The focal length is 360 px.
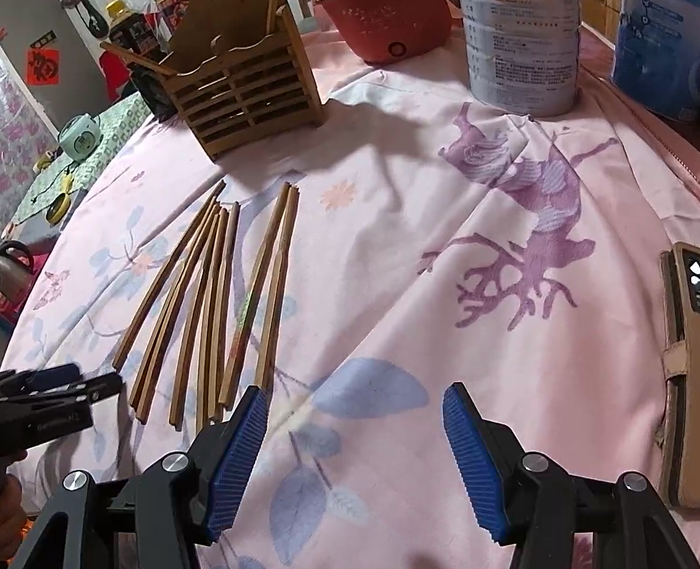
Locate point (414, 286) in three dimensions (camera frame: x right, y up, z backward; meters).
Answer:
(0.040, -0.001, -0.222)

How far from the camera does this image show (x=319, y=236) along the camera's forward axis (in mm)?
269

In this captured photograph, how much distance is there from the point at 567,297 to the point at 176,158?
478 mm

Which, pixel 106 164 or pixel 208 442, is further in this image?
pixel 106 164

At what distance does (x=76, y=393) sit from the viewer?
7.05 inches

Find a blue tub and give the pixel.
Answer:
(665, 54)

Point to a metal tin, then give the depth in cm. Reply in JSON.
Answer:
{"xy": [521, 30], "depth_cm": 23.3}

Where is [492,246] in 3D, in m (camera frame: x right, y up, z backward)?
(0.093, 0.025, -0.224)

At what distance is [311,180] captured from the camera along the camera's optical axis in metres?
0.312

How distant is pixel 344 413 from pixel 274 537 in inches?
3.13

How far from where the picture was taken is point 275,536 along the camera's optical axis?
0.491 ft

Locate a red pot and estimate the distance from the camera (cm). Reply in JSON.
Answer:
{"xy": [385, 13], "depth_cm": 34.5}

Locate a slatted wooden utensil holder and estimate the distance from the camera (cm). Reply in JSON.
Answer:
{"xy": [243, 95], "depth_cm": 32.9}

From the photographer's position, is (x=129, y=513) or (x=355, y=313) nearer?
(x=129, y=513)

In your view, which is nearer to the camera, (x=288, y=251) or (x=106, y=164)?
(x=288, y=251)

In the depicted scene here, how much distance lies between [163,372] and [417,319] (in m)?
0.185

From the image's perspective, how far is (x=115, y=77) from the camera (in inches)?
81.04

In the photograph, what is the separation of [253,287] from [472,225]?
6.36 inches

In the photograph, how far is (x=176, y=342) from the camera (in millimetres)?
247

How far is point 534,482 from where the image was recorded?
6.4 centimetres

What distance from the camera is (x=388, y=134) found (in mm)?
324
